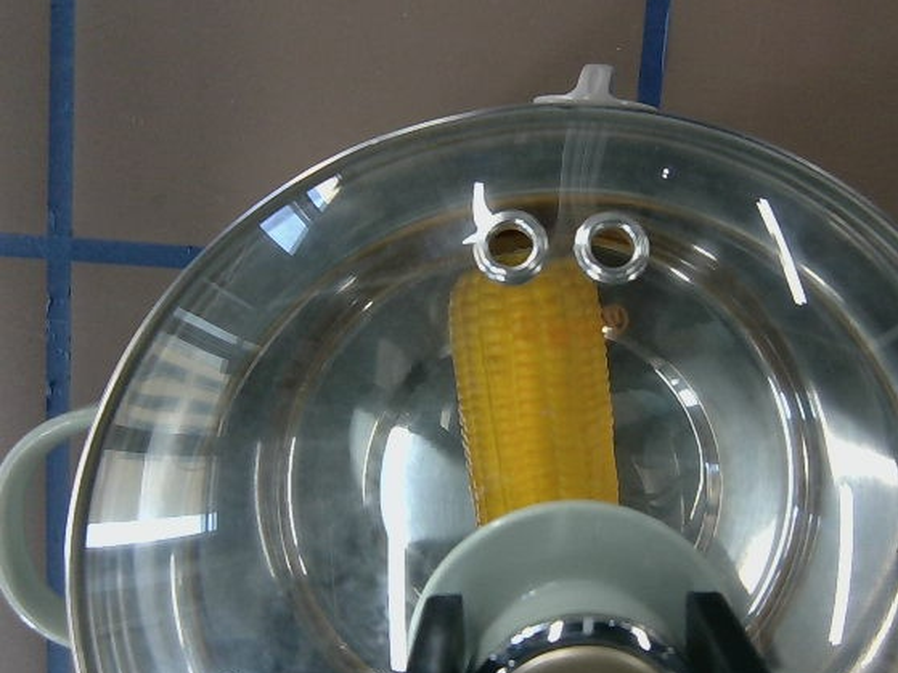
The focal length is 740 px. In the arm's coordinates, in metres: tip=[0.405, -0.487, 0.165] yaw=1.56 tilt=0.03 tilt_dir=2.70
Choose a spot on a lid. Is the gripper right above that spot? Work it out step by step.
Lid: pixel (820, 423)
Where the gripper would land: (574, 634)
Offset right in the picture: about 0.090 m
Offset up in the picture: about 0.031 m
Picture right, in the arm's axes = (cos(yaw), sin(yaw)) = (cos(1.56), sin(1.56)) = (0.011, 1.000)
Picture up, in the arm's axes = (-sin(yaw), cos(yaw)) = (-1.000, 0.011)
Move = offset right * picture right + offset up * picture up = 0.090 * (0.011, 1.000) + 0.031 * (-1.000, 0.011) = (-0.030, 0.090) m
New position = tip + move = (0.405, -0.487) + (-0.030, 0.090) = (0.375, -0.397) m
Distance to move = sqrt((-0.030)^2 + 0.090^2) = 0.095 m
Lined up (within 0.02 m)? 0.095 >= 0.02, so no
